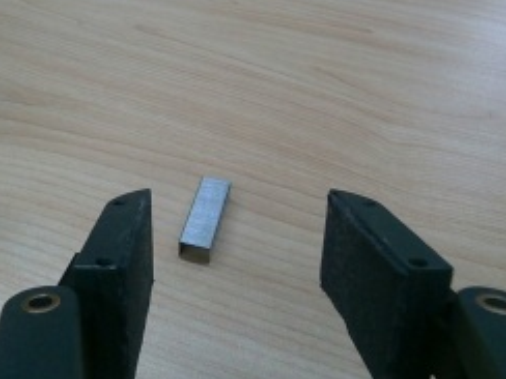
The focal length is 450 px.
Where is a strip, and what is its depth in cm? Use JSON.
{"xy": [208, 220], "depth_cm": 17.7}
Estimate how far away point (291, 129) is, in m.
0.23
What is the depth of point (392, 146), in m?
0.22
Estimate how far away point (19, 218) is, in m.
0.19
